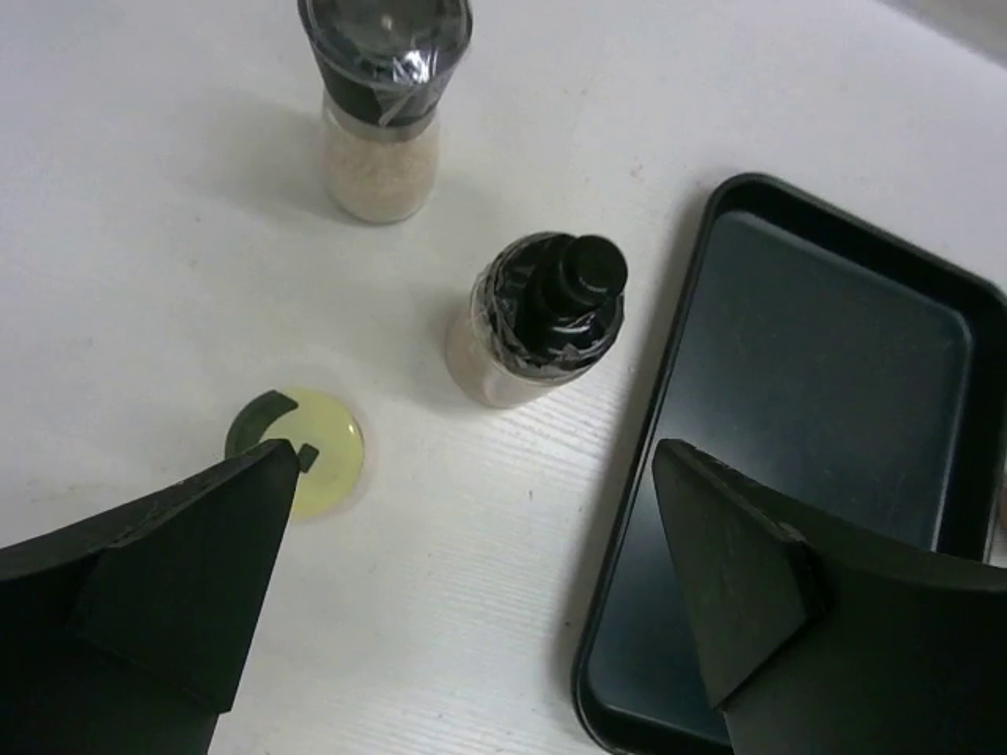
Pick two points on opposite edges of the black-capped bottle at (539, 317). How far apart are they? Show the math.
Physical span ≈ 5.7 cm
Opposite edges: (488, 266), (589, 367)
Span in pixels = √((589 − 488)² + (367 − 266)²) = 143 px
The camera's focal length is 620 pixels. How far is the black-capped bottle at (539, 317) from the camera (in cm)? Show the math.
Distance = focal length × physical span / span in pixels = 620 × 5.7 / 143 = 24.7 cm
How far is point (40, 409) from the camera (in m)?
0.297
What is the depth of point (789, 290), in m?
0.394
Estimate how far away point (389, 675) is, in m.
0.313
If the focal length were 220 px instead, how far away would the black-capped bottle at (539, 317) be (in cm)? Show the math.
Distance = focal length × physical span / span in pixels = 220 × 5.7 / 143 = 8.8 cm
